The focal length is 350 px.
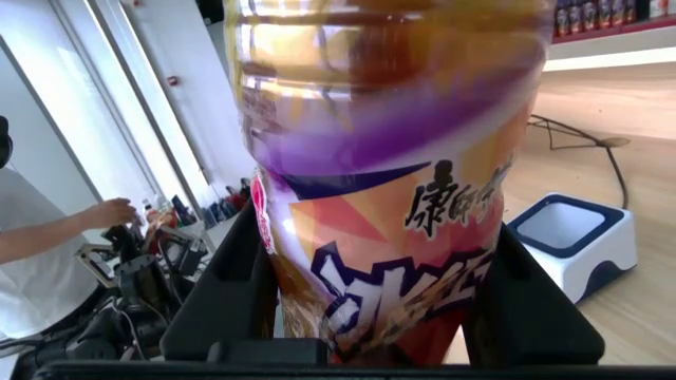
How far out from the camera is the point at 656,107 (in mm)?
567

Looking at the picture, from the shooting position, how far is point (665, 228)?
0.399 metres

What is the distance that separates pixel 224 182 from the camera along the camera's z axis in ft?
10.406

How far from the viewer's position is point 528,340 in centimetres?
6.6

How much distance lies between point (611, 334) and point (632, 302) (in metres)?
0.049

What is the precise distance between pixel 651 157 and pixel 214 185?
10.051ft

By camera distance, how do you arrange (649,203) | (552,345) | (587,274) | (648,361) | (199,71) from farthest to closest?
(199,71) → (649,203) → (587,274) → (648,361) → (552,345)

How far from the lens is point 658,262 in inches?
14.24

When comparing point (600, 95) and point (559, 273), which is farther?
point (600, 95)

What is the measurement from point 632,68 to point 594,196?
263mm

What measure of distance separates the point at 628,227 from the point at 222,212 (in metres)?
3.129

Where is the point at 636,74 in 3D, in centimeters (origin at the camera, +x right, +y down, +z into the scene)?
(51.2, -19.7, 57.6)

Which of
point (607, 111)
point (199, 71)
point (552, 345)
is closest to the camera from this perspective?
point (552, 345)

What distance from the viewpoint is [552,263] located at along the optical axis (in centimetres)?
33.0

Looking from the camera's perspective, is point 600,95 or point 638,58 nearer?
point 638,58

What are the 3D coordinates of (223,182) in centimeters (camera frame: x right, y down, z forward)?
(-103.3, -7.4, 316.7)

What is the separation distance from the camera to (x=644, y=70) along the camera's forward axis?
56.2cm

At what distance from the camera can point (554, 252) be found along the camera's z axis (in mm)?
340

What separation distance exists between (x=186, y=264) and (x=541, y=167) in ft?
2.049

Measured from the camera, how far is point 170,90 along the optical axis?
116.34 inches

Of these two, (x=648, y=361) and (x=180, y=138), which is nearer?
(x=648, y=361)

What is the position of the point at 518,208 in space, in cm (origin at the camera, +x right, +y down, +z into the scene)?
(28.7, 2.9, 53.8)
